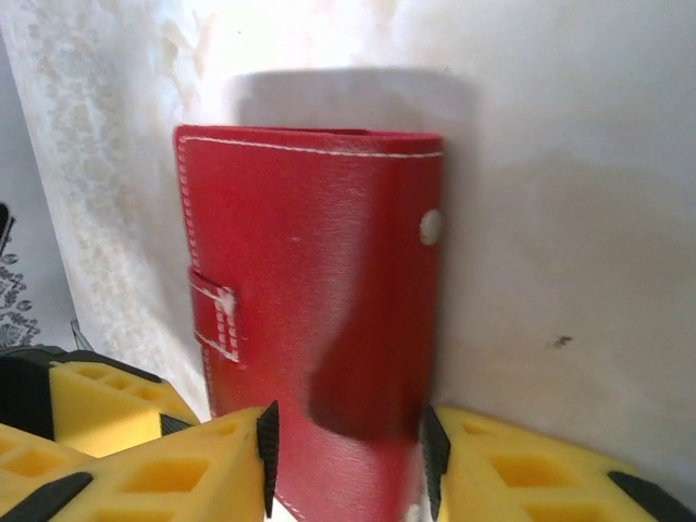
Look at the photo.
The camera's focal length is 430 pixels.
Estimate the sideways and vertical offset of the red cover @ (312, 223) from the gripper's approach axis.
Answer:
0.007 m left; 0.044 m up
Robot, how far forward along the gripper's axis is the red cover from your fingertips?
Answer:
around 0.009 m
